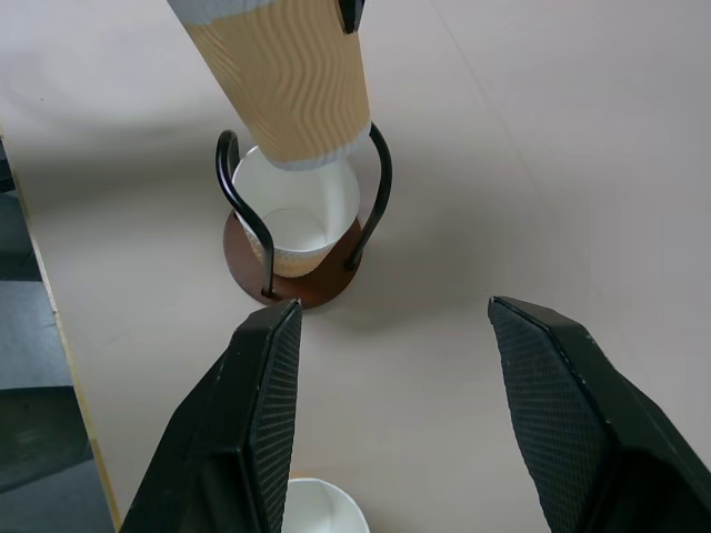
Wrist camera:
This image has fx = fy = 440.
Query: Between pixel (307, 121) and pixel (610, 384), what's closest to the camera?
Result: Pixel (610, 384)
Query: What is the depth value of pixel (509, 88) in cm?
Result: Approx. 40.7 cm
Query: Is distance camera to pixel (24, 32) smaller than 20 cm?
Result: No
